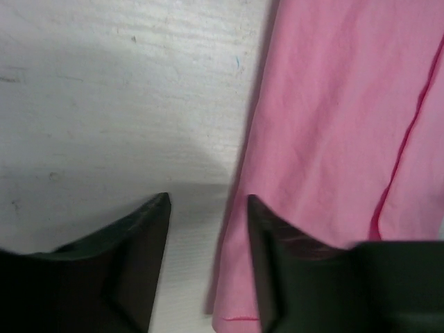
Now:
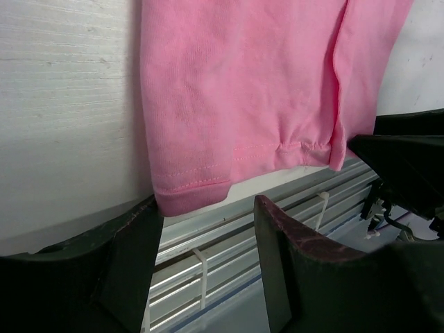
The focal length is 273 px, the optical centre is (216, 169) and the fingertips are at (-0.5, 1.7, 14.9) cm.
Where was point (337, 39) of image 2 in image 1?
[382, 209]
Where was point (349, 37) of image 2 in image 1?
[393, 209]
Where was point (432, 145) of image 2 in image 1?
out of view
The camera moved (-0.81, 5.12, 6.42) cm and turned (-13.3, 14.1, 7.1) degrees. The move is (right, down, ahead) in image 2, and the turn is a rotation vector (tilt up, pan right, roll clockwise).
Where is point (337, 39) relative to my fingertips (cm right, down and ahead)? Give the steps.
Match in image 1: (382, 209)
Lens distortion: small
Without the rotation = (382, 209) rotated by (13.3, -14.1, -7.1) degrees = (300, 130)
Parallax in y = 130 − 39 = 91 px
Pixels from centre = 130 − 169 = -39 px
Depth = (focal length × move down − pixels from centre × move ahead) ÷ parallax = (273 × 5.12 − (-39) × 6.42) ÷ 91 = (1397.76 − (-250.38)) ÷ 91 = 1648.14 ÷ 91 = 18.1 cm
Right of the camera = (x − centre x) × depth ÷ focal length = (337 − 216) × 18.1 ÷ 273 = 8.0 cm
Down from the camera = (y − centre y) × depth ÷ focal length = (39 − 169) × 18.1 ÷ 273 = -8.6 cm
Offset = (right, down, depth) − fingertips = (8.0, -8.6, 18.1) − (-0.5, 1.7, 14.9) = (8.5, -10.3, 3.2) cm
If I closed now, would that point be between the fingertips? no
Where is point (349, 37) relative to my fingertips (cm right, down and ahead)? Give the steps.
Match in image 1: (393, 209)
Lens distortion: small
Without the rotation = (393, 209) rotated by (13.3, -14.1, -7.1) degrees = (309, 128)
Parallax in y = 128 − 37 = 91 px
Pixels from centre = 128 − 169 = -41 px
Depth = (focal length × move down − pixels from centre × move ahead) ÷ parallax = (273 × 5.12 − (-41) × 6.42) ÷ 91 = (1397.76 − (-263.22)) ÷ 91 = 1660.98 ÷ 91 = 18.3 cm
Right of the camera ≈ 9.0 cm
Down from the camera ≈ -8.9 cm
Offset = (right, down, depth) − fingertips = (9.0, -8.9, 18.3) − (-0.5, 1.7, 14.9) = (9.5, -10.6, 3.4) cm
If I closed now, would that point be between the fingertips? no
